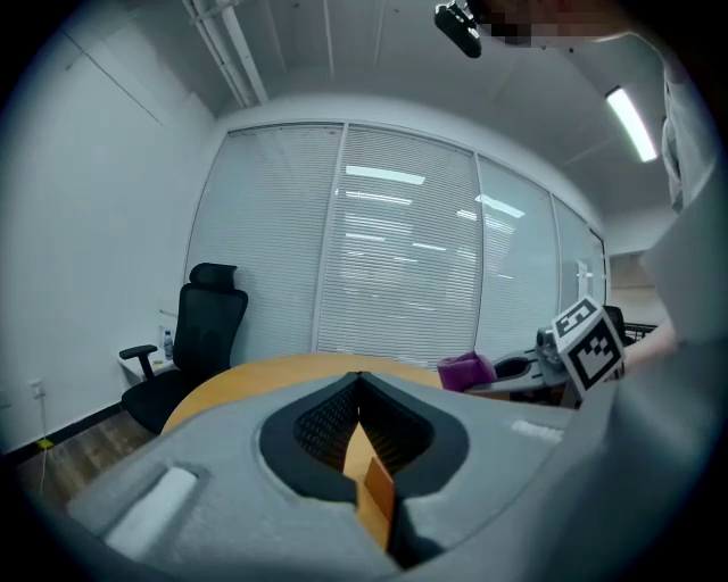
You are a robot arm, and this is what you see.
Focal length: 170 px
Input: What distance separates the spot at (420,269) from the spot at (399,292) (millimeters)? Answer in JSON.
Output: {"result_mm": 208}
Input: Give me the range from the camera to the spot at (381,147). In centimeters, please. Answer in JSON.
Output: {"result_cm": 110.7}
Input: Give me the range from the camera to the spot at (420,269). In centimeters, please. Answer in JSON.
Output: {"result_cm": 110.4}
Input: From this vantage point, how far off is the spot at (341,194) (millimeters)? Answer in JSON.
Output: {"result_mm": 1082}
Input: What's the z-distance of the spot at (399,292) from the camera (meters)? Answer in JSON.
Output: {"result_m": 1.094}
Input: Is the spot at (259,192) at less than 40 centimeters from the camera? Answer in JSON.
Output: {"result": false}
